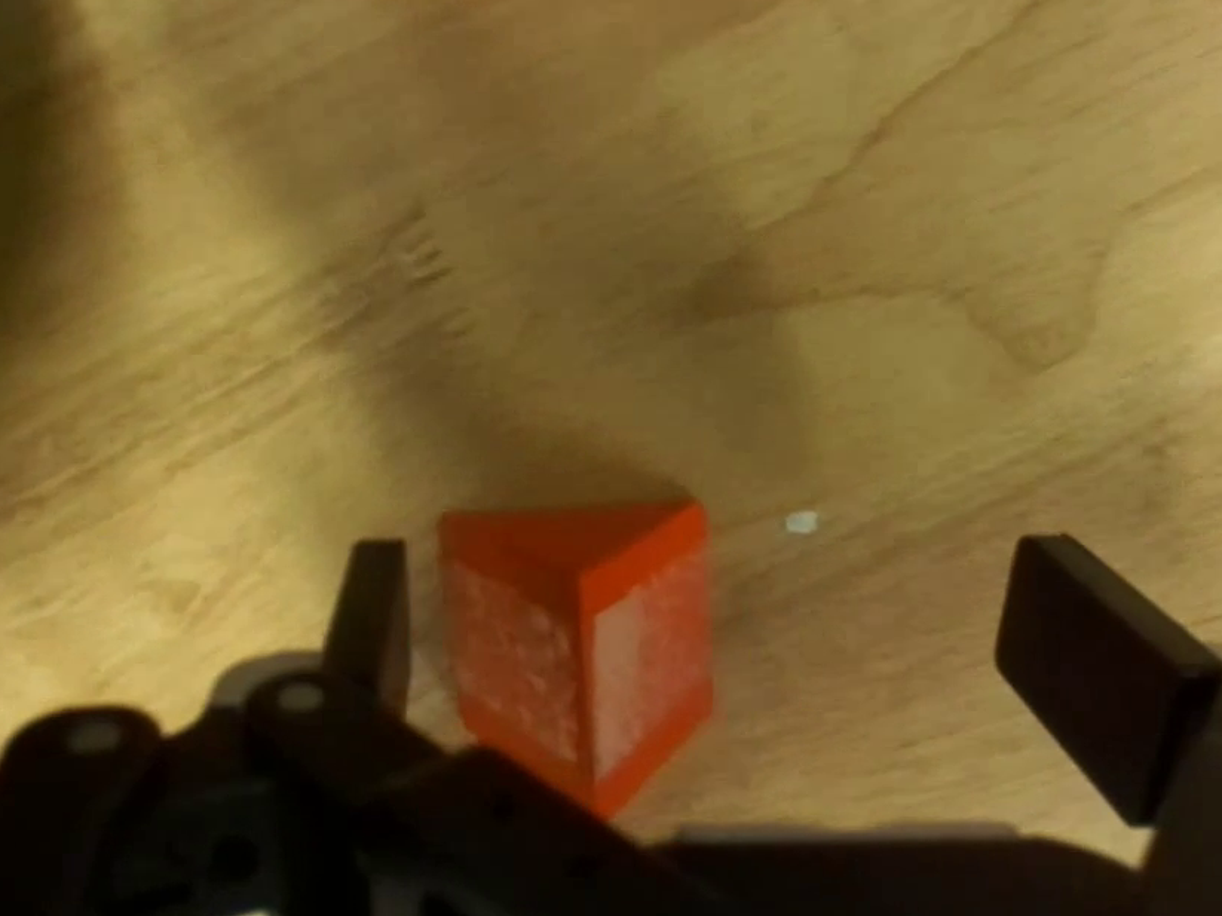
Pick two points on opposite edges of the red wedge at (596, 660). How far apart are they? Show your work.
Physical size ~ 4.7 cm
Edges: (449, 669), (712, 653)
Apparent size = sqrt((712 - 449)**2 + (669 - 653)**2) = 263 px
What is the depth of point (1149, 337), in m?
0.187
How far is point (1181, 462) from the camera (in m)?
0.191
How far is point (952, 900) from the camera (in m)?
0.087
